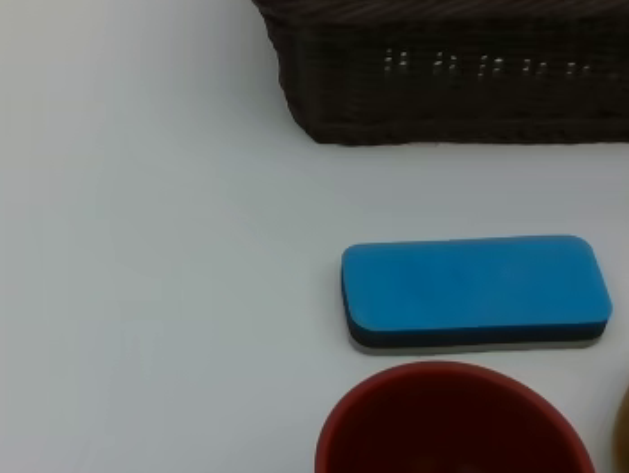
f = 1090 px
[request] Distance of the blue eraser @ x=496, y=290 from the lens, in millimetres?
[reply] 479 mm
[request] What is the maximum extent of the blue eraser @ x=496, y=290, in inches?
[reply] 4.5 in
